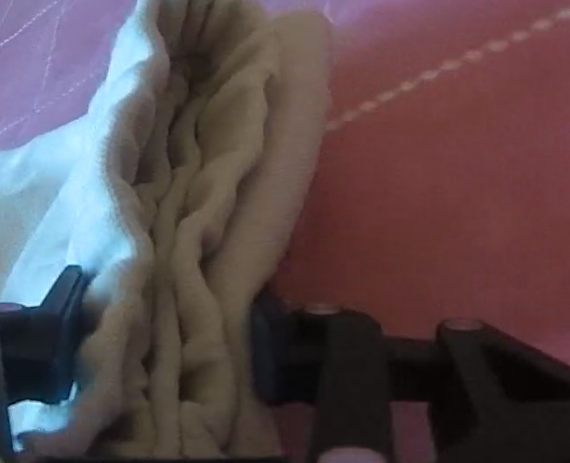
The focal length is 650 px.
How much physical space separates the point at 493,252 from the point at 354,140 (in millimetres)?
82

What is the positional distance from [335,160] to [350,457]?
0.621ft

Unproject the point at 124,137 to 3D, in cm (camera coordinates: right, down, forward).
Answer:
(-3.6, -2.1, 14.3)

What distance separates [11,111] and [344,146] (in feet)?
1.35

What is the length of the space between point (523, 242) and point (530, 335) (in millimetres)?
29

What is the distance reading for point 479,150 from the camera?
0.681 ft

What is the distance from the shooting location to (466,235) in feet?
0.64

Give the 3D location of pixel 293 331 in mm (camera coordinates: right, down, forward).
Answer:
(2, 17, 108)

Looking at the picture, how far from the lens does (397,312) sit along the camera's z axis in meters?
0.20

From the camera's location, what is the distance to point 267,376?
109 mm

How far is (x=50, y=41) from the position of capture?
0.57 metres

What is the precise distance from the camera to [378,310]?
202mm

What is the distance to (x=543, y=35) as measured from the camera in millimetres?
210

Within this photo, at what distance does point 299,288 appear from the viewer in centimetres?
22.6

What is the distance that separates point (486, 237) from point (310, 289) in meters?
0.06

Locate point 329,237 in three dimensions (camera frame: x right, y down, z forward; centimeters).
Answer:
(1.6, 0.2, 23.1)

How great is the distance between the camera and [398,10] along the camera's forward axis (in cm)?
27.1
